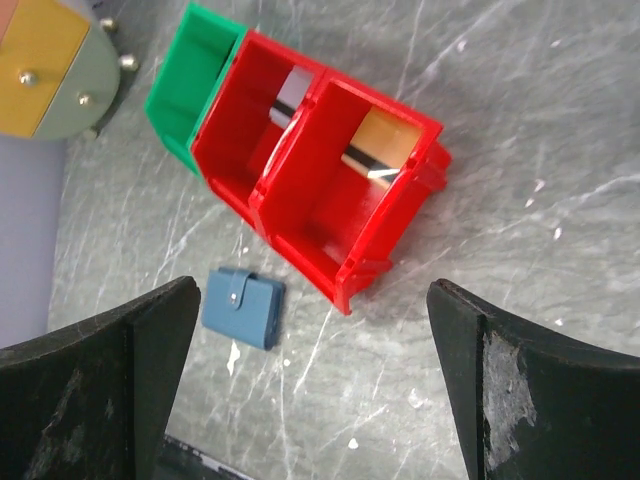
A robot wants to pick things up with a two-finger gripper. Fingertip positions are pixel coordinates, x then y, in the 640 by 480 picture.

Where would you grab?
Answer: [[238, 343], [264, 273]]

